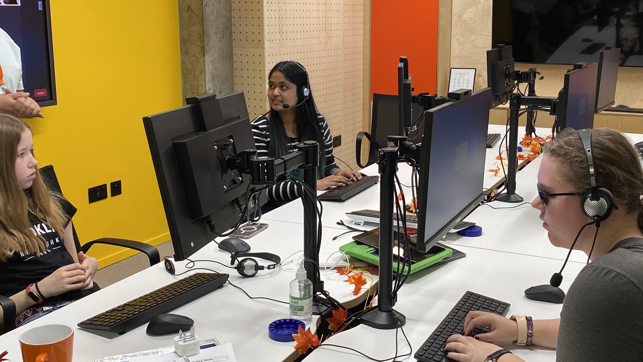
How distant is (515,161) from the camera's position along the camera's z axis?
3076 millimetres

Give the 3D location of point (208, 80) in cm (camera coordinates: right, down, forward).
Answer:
(-76, -68, 472)

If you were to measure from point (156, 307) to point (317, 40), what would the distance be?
384 cm

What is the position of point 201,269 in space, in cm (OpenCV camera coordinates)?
(-38, 29, 226)

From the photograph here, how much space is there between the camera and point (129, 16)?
167 inches

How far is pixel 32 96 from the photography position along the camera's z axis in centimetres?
366

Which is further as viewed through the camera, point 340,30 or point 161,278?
point 340,30

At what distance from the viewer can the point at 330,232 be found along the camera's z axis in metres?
2.58

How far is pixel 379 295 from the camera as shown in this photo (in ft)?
6.02

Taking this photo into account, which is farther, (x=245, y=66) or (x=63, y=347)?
(x=245, y=66)

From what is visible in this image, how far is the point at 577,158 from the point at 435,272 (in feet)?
2.73

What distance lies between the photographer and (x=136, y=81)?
4364 millimetres

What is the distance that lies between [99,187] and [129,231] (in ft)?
1.29

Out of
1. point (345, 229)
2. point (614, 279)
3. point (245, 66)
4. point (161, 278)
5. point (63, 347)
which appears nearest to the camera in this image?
point (614, 279)

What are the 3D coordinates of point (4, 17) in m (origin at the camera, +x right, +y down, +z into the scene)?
(-1.53, -0.79, 3.46)

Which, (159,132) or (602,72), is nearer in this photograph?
(159,132)

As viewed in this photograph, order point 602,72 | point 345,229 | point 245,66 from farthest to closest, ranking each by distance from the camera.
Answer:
1. point 245,66
2. point 602,72
3. point 345,229

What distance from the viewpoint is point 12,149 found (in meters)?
2.18

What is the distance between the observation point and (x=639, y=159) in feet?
4.82

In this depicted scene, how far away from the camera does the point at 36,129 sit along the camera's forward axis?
3753 mm

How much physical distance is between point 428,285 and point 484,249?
408 mm

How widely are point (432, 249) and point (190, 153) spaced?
98 cm

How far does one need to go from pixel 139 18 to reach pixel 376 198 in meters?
2.14
